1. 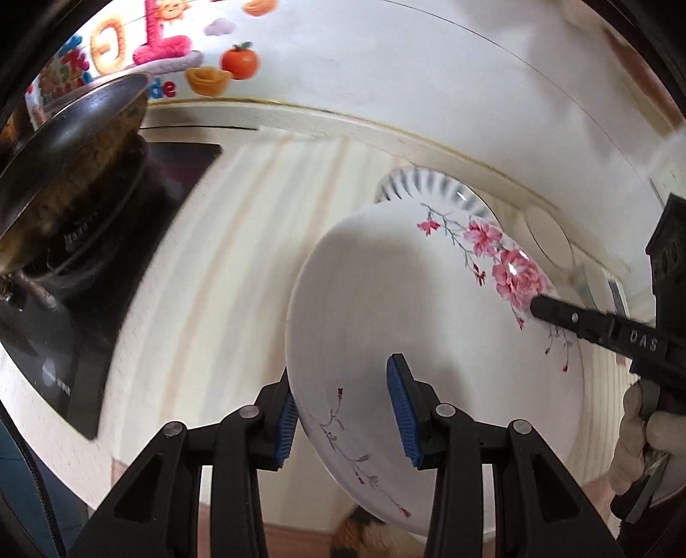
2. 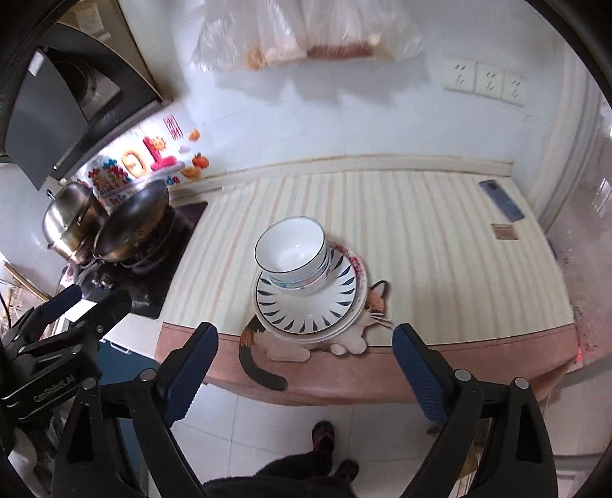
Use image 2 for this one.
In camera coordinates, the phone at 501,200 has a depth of 0.452 m.
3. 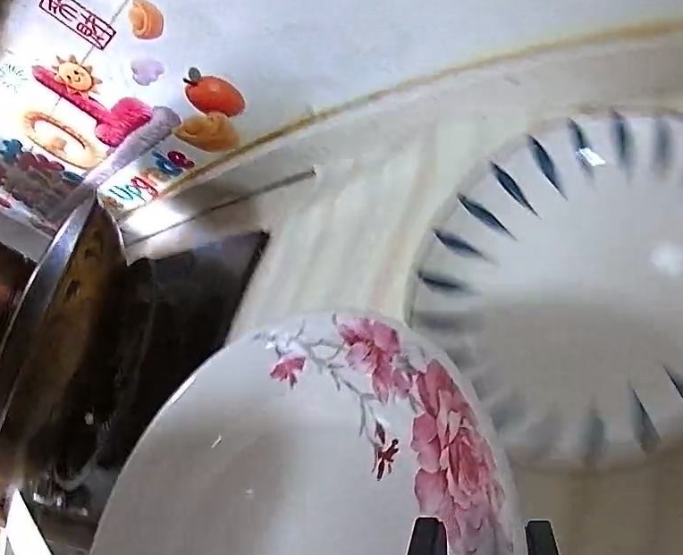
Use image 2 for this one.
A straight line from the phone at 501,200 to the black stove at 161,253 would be 0.942 m long.
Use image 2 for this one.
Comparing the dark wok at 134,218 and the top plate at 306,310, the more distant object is the dark wok.
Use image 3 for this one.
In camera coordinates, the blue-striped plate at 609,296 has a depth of 0.228 m.
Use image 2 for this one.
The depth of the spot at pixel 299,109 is 0.494 m.
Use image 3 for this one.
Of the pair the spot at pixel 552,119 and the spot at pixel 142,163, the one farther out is the spot at pixel 142,163.
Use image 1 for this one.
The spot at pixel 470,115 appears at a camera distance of 0.282 m.
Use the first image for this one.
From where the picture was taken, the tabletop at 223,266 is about 0.238 m away.
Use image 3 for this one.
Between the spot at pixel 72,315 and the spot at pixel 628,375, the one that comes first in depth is the spot at pixel 628,375.
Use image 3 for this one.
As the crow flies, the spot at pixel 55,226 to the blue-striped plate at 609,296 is 1.008 m.
